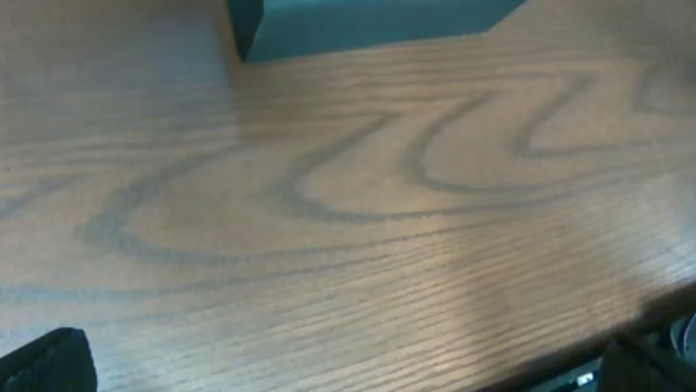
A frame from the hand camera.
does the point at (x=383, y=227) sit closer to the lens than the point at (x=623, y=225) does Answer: Yes
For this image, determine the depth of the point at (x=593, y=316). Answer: 433 mm
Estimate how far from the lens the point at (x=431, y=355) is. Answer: 383 mm
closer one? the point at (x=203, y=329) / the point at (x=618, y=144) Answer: The point at (x=203, y=329)
